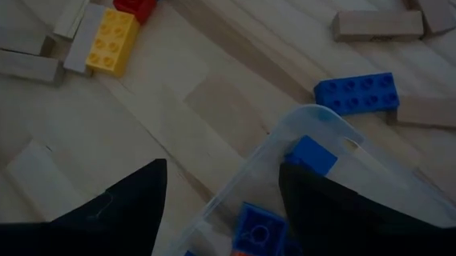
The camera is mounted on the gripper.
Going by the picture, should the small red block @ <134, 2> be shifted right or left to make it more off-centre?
left
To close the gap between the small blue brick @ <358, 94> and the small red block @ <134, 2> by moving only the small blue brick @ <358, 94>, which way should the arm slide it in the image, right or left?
left
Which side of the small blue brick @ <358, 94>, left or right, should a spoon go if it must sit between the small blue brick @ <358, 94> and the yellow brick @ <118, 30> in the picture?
left
